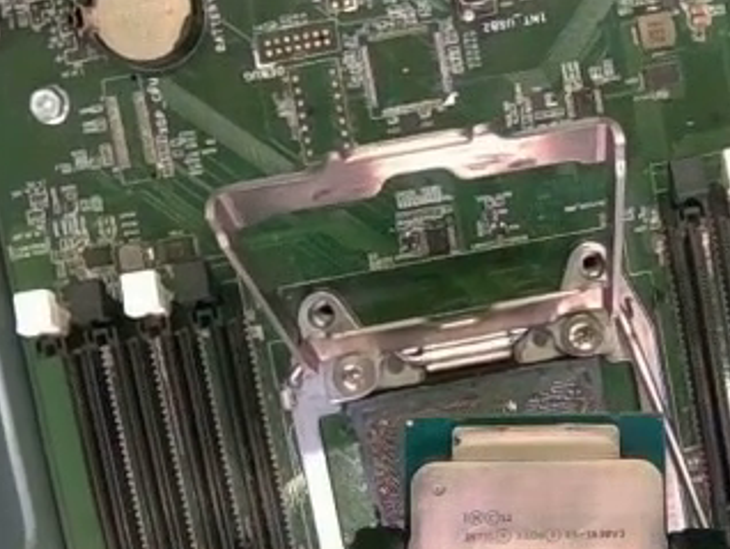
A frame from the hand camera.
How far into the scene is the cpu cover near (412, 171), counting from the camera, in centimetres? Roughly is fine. Approx. 18 centimetres
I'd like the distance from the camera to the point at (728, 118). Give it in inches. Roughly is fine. Approx. 7 inches
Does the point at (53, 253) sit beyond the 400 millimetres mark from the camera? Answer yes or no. No
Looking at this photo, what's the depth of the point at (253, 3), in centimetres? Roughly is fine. Approx. 18 centimetres
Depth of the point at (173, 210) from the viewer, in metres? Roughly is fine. Approx. 0.19 metres
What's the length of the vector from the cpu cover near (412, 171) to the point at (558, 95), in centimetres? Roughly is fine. Approx. 3 centimetres
